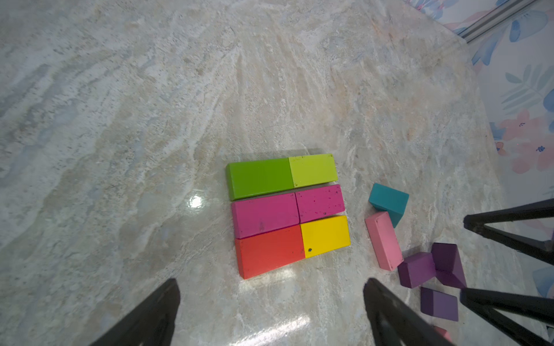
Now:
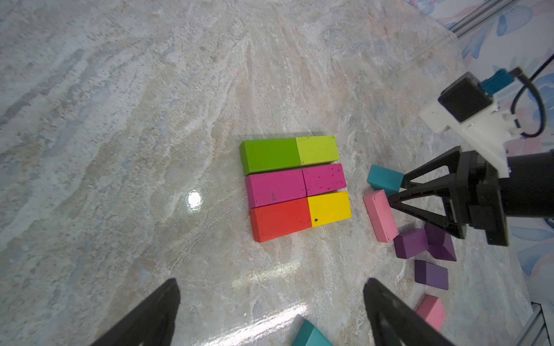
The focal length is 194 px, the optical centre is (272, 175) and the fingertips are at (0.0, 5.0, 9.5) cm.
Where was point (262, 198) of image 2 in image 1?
[249, 228]
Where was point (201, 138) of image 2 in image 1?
[182, 160]
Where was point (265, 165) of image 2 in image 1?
[254, 189]
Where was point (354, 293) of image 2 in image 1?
[352, 328]
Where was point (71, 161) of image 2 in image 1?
[27, 192]
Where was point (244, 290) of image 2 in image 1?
[226, 333]
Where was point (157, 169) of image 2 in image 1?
[129, 197]
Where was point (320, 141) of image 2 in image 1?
[316, 161]
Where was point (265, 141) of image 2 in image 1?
[254, 162]
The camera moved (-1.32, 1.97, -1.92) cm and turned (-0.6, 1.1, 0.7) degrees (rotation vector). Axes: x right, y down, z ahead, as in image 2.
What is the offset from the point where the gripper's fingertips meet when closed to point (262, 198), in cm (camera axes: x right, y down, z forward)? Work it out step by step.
Same point in image 1: (249, 228)
Lens distortion: small
Corrected for the turn = (249, 228) rotated by (0.6, -1.1, -0.7) degrees = (246, 226)
Parallax in y = 226 - 198 = 28 px
Pixels from centre = 226 - 175 = 51 px
Depth = (focal length · move down - pixels from centre · move ahead) / parallax = (194 · 1.97 - 51 · (-1.92)) / 28 = (382.18 - (-97.92)) / 28 = 480.1 / 28 = 17.1 cm
Right of the camera = (x - centre x) · depth / focal length = (262 - 272) · 17.1 / 194 = -0.9 cm
Down from the camera = (y - centre y) · depth / focal length = (198 - 175) · 17.1 / 194 = 2.0 cm
Offset = (right, down, depth) - fingertips = (-0.9, 2.0, 17.1) - (0.0, 5.0, 9.5) = (-0.9, -3.0, 7.6) cm
Between the fingers? no
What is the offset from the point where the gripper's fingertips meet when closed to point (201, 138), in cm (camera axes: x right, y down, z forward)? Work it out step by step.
Same point in image 1: (182, 160)
Lens distortion: small
Corrected for the turn = (182, 160) rotated by (0.6, -1.1, -0.7) degrees = (177, 159)
Parallax in x = 177 - 201 = -24 px
Pixels from centre = 177 - 272 = -95 px
Depth = (focal length · move right - pixels from centre · move ahead) / parallax = (194 · (-1.32) - (-95) · (-1.92)) / (-24) = (-256.08 - 182.4) / (-24) = -438.48 / (-24) = 18.3 cm
Right of the camera ≈ -6.7 cm
Down from the camera ≈ -3.3 cm
Offset = (right, down, depth) - fingertips = (-6.7, -3.3, 18.3) - (0.0, 5.0, 9.5) = (-6.7, -8.3, 8.8) cm
Between the fingers? no
